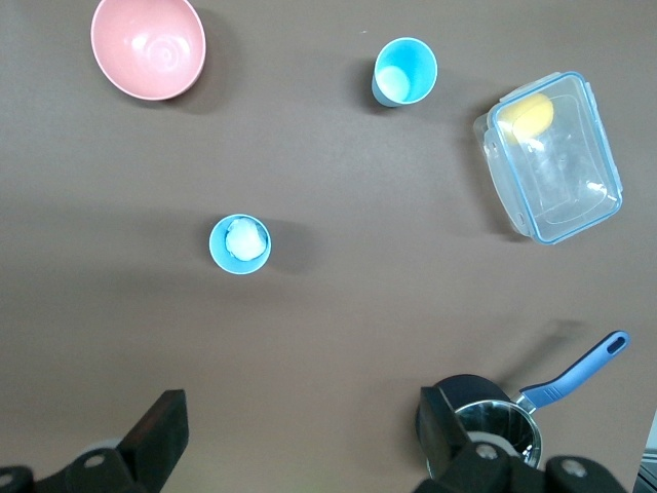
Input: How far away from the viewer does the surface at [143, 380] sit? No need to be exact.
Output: 0.60m
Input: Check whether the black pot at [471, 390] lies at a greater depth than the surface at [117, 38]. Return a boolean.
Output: True
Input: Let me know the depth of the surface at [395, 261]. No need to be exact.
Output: 0.60m
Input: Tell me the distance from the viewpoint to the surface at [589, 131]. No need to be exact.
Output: 0.53m
